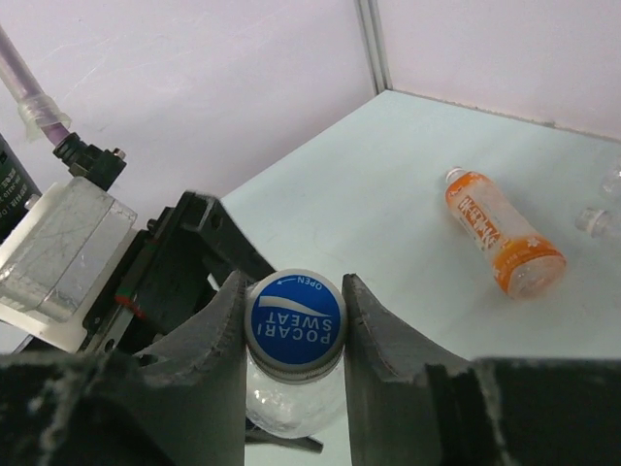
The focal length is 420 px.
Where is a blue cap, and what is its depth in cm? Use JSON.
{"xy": [295, 311], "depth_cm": 11.5}
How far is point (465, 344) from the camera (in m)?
0.434
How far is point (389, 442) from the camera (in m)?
0.070
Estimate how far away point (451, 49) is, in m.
0.741
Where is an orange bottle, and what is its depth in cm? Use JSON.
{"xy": [527, 261], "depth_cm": 41.3}
